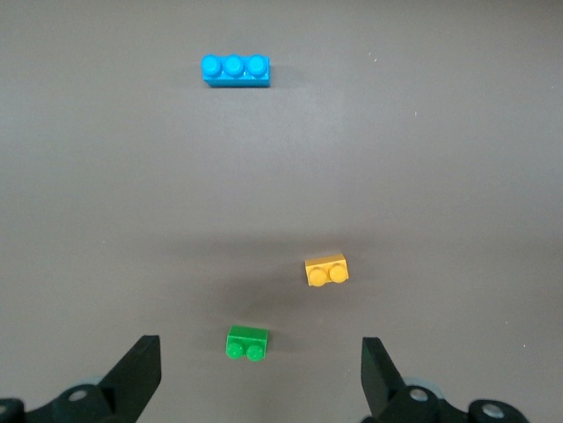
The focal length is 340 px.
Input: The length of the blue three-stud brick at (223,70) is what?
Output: approx. 92 mm
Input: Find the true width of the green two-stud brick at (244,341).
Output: approx. 61 mm
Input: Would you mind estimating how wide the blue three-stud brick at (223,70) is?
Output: approx. 46 mm
